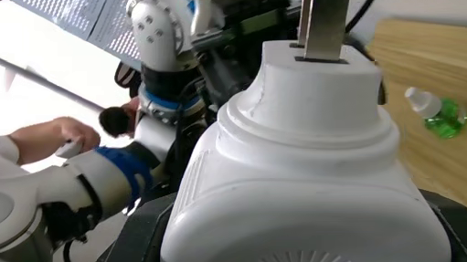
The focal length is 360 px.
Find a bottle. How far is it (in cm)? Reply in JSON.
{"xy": [445, 117], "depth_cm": 45.1}
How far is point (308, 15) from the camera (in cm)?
7.1
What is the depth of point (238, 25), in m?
0.205
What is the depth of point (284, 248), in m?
0.064
